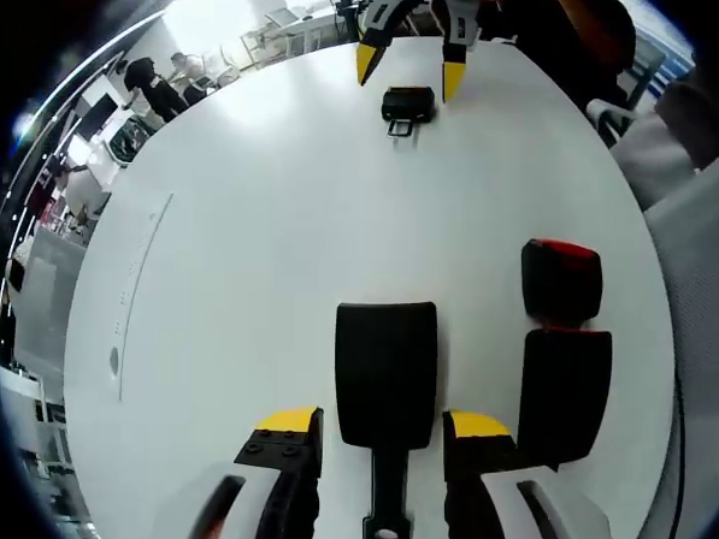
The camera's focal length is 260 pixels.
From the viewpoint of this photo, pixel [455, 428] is 80 millimeters away.
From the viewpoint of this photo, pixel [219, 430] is 145 millimeters away.
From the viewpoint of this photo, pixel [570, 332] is 95 millimeters away.
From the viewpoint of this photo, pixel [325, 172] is 216 millimeters away.
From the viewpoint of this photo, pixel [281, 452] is 62 millimeters away.
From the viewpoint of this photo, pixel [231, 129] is 324 millimeters away.
